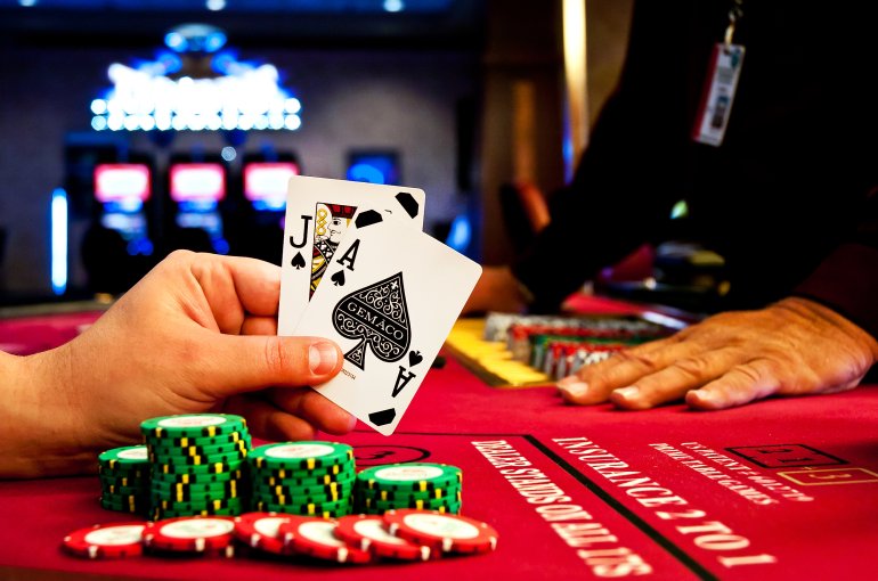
range the id badge at (718,95) to the red casino chip at (441,530) - 60 centimeters
the red casino chip at (441,530) camera range - 54 centimeters
the id badge at (718,95) or the green casino chip at (408,494) farther away - the id badge
point (848,313) observed depth - 84 centimeters
far object point (851,125) vs point (357,361) - point (851,125)
point (164,367) camera distance - 65 centimeters
